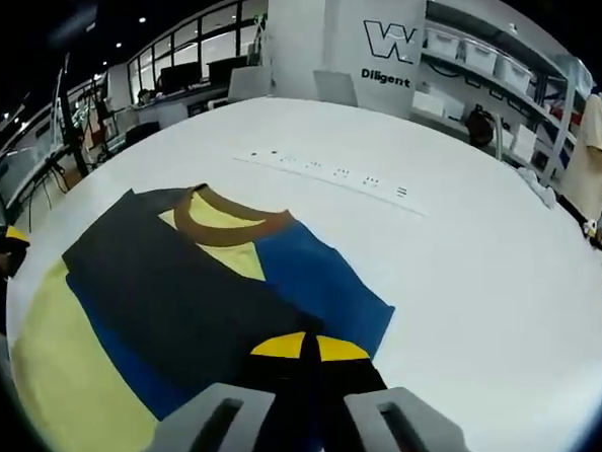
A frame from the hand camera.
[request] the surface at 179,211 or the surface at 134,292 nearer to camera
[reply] The surface at 134,292
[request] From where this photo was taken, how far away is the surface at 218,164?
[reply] 0.308 metres
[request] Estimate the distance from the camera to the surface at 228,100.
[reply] 1.802 metres
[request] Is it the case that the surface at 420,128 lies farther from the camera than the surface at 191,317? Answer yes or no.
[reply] Yes
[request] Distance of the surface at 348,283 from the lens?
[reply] 0.150 metres
